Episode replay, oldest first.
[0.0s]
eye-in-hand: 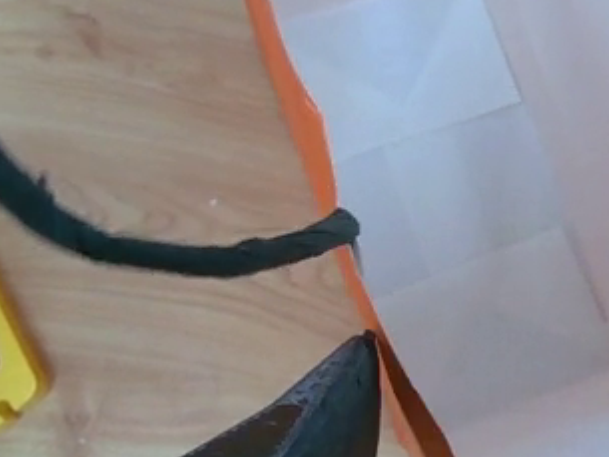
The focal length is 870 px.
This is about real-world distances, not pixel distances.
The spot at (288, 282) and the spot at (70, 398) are 106 mm apart.
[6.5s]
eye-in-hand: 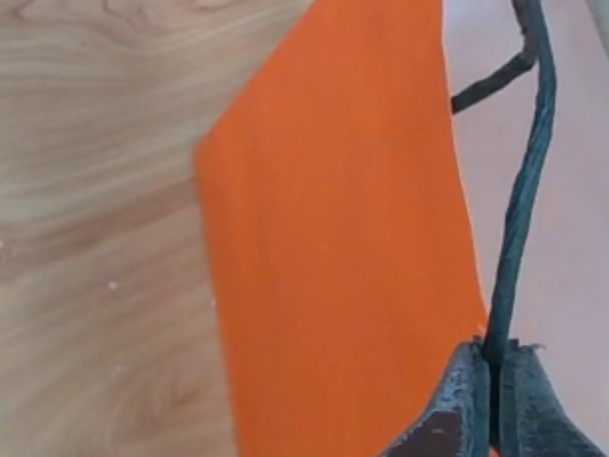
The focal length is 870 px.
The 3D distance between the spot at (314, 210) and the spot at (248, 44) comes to 191 mm.
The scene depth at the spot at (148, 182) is 461 mm.
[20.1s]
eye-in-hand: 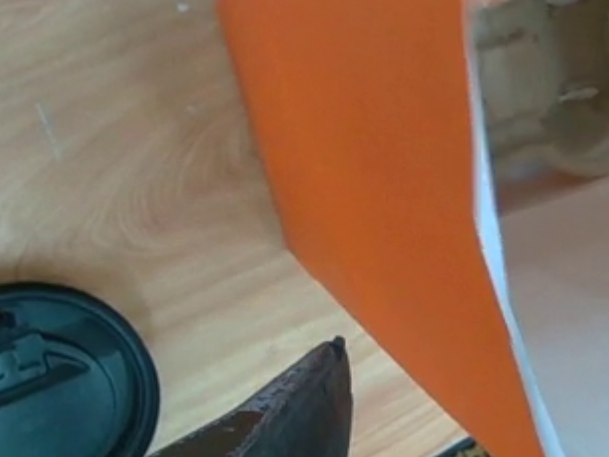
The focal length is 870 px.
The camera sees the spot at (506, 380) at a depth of 157 mm.
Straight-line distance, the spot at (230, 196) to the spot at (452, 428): 158 mm.
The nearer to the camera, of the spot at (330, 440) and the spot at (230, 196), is the spot at (330, 440).
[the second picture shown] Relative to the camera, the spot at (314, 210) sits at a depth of 327 mm.
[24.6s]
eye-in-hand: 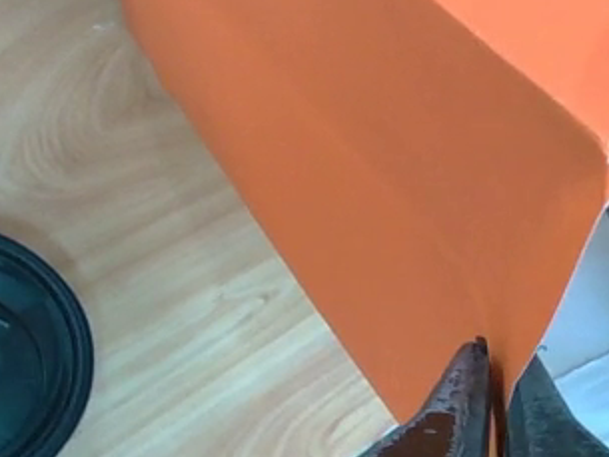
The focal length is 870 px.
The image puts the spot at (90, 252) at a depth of 342 mm.
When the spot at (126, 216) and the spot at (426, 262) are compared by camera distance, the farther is the spot at (126, 216).
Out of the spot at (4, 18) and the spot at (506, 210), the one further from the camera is the spot at (4, 18).
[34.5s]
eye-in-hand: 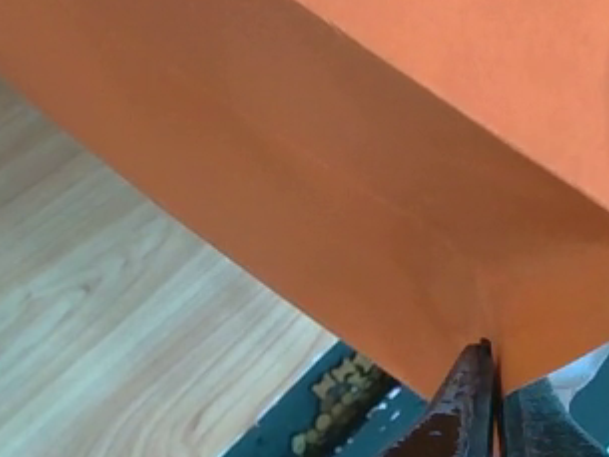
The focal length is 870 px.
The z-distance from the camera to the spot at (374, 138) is 118 mm.
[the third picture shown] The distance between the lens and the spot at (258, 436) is 101 mm.
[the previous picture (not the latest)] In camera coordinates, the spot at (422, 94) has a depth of 134 mm.
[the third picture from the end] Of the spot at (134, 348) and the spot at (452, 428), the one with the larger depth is the spot at (452, 428).
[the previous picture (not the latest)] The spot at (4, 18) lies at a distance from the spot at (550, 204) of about 269 mm.
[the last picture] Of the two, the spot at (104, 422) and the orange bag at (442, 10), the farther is the spot at (104, 422).
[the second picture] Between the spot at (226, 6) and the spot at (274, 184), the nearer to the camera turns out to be the spot at (274, 184).
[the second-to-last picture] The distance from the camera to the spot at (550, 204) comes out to 109 mm.
